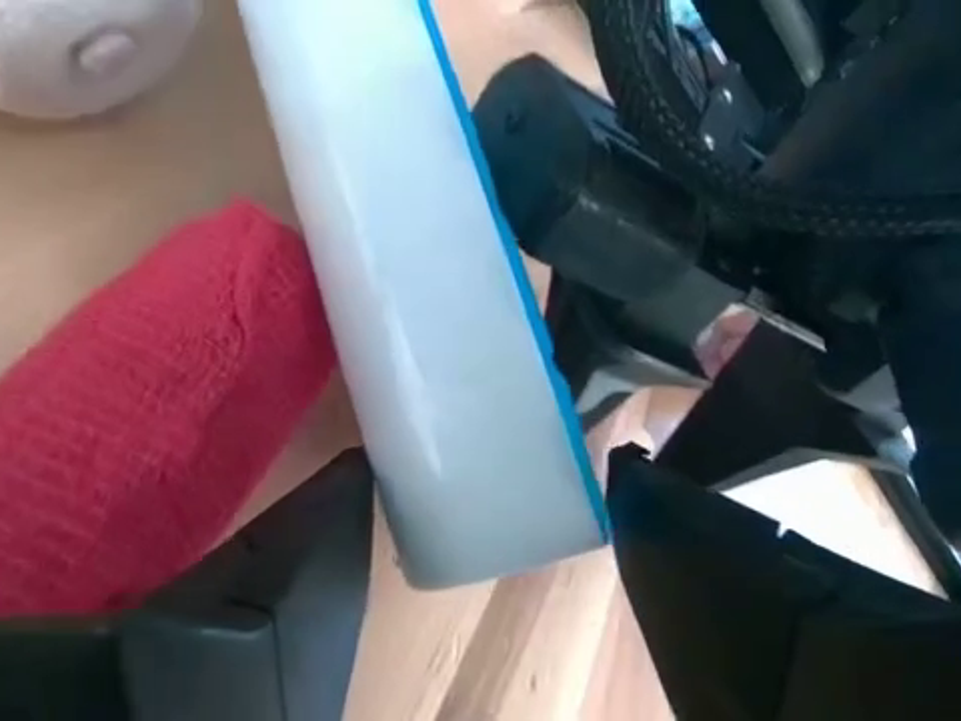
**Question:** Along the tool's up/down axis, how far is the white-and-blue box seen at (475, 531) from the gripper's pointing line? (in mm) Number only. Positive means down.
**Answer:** 4

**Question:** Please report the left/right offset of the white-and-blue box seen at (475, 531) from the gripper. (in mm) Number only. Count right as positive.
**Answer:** -5

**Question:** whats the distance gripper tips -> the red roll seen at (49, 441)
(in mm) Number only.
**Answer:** 67

